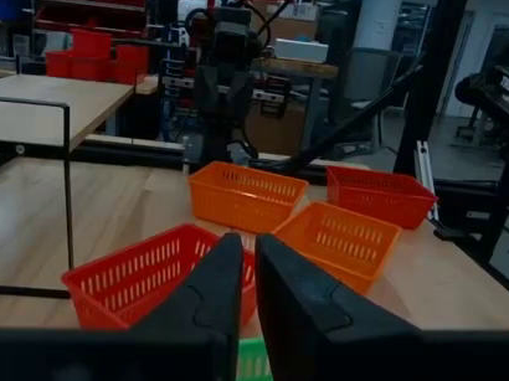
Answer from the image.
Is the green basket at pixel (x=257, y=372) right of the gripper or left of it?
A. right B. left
A
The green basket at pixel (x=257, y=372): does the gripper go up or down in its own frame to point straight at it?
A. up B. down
B
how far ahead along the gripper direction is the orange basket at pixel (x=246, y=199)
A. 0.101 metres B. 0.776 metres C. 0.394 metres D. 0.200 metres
C
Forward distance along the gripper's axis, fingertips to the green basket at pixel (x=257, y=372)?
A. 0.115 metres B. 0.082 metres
A
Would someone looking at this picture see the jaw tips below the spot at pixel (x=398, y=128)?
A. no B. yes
B
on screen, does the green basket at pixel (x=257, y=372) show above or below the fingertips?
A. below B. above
A
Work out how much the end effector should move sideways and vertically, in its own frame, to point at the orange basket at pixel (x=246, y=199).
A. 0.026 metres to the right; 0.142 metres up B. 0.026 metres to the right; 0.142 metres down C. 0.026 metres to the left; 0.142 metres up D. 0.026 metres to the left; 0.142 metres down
B
